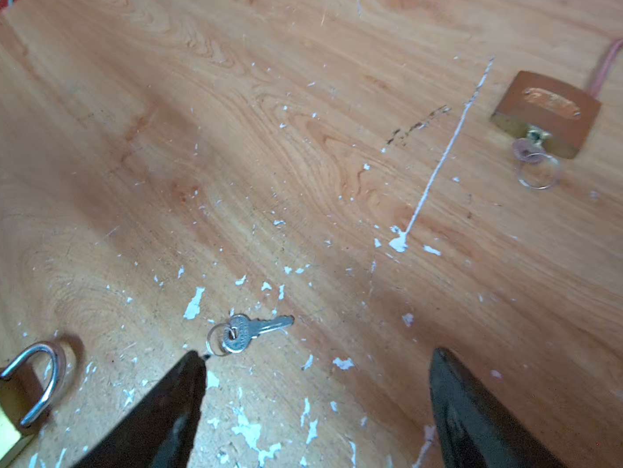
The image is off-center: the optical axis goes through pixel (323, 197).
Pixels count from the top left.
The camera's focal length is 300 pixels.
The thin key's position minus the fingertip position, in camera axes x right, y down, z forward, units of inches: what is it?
(-1.7, 1.1, 3.6)
